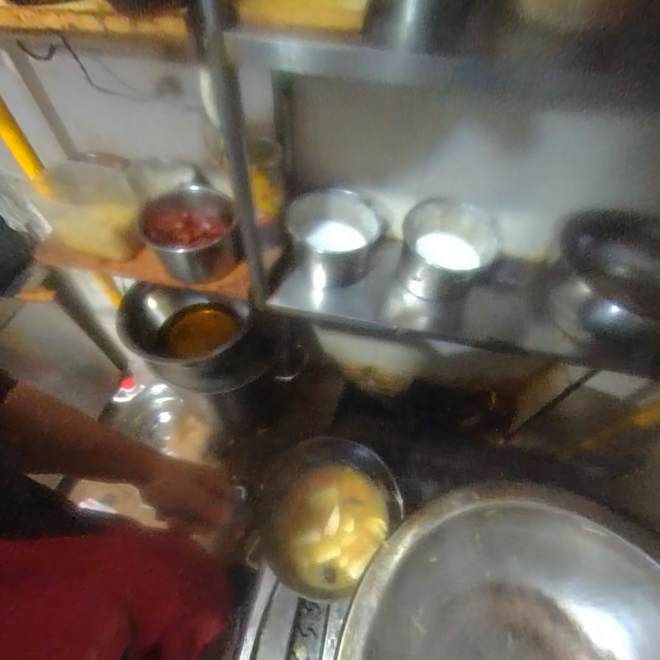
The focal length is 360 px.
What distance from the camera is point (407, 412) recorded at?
1335 millimetres

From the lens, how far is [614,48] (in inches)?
17.27

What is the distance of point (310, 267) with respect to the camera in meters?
0.713

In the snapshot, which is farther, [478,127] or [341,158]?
[341,158]

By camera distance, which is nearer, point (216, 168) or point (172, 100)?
point (172, 100)

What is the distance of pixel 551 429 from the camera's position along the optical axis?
1.081 m

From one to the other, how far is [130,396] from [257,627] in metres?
0.949

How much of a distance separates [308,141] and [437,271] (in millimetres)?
390

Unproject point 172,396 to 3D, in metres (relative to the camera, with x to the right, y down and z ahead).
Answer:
(-0.544, 0.229, 1.228)

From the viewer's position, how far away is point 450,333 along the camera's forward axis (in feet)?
2.260

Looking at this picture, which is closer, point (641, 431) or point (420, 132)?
point (420, 132)

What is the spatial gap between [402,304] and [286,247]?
25.6 centimetres

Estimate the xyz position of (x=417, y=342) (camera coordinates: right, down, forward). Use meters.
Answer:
(0.261, 0.036, 1.062)

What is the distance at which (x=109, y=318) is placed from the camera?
1299 millimetres

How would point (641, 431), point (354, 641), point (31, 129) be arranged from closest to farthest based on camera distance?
point (354, 641) → point (31, 129) → point (641, 431)

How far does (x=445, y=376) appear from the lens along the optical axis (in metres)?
1.190

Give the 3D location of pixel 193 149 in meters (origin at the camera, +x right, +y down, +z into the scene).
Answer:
(-0.250, -0.330, 0.651)

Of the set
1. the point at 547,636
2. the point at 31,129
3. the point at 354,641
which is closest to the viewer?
the point at 354,641

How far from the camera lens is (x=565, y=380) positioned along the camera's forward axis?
3.183 feet

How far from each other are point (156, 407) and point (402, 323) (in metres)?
0.951

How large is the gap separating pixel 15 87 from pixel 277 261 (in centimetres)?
59.0

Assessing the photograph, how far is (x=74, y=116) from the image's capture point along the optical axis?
27.21 inches

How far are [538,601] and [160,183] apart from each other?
3.368 ft
